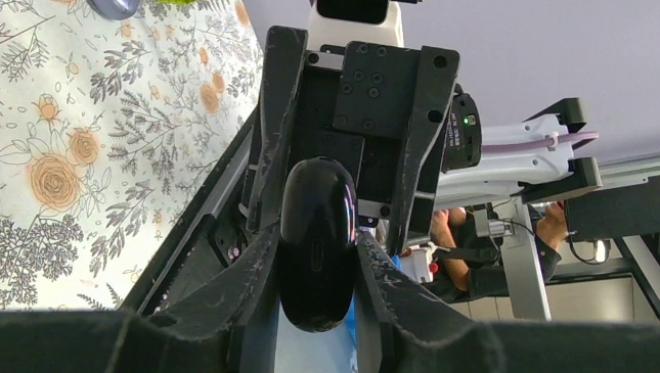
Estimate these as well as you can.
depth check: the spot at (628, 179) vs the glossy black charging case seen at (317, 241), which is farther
The spot at (628, 179).
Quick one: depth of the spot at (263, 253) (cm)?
Approx. 11.6 centimeters.
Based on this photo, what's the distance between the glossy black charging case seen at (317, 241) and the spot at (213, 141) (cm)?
Approx. 44.2 centimeters.
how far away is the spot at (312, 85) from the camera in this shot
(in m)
Approx. 0.243 meters.
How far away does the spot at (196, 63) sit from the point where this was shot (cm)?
Approx. 53.2 centimeters.
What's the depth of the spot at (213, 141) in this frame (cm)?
Approx. 53.4 centimeters.
